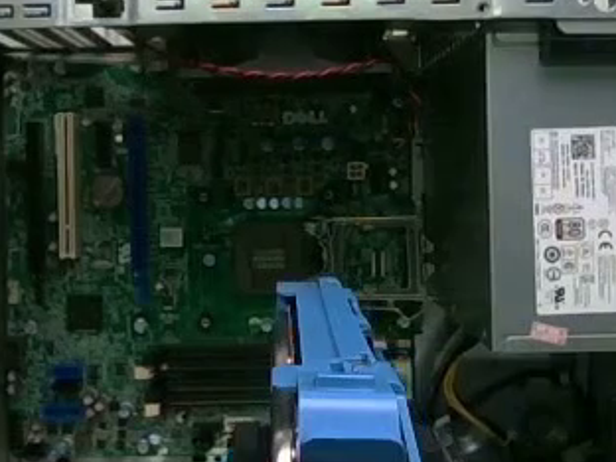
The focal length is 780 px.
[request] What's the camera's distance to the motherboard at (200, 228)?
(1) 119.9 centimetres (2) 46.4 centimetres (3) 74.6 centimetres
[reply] (2)
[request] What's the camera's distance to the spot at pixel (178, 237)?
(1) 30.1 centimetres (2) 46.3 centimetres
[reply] (2)
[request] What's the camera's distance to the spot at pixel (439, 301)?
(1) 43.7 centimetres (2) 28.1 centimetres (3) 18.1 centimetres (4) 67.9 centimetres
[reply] (1)
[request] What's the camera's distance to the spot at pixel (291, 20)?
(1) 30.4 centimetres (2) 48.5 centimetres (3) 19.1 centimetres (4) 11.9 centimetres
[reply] (1)
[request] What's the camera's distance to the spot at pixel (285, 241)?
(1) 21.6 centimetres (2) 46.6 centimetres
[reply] (2)
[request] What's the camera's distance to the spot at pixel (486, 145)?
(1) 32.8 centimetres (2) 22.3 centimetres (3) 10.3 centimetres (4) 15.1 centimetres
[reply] (1)
